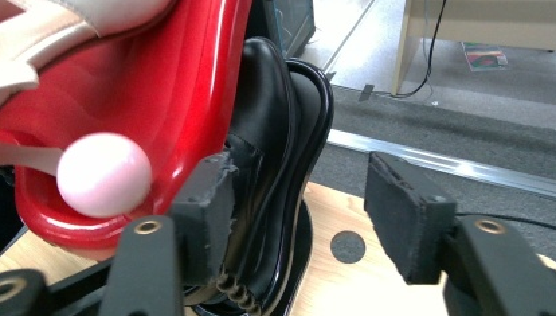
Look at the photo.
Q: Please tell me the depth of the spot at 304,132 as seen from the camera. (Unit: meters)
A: 0.318
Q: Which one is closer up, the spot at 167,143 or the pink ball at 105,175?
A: pink ball at 105,175
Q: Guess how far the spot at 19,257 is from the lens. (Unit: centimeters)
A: 51.1
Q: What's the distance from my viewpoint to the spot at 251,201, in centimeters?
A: 27.6
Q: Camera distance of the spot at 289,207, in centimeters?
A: 31.1
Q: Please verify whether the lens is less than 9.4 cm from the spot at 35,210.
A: no
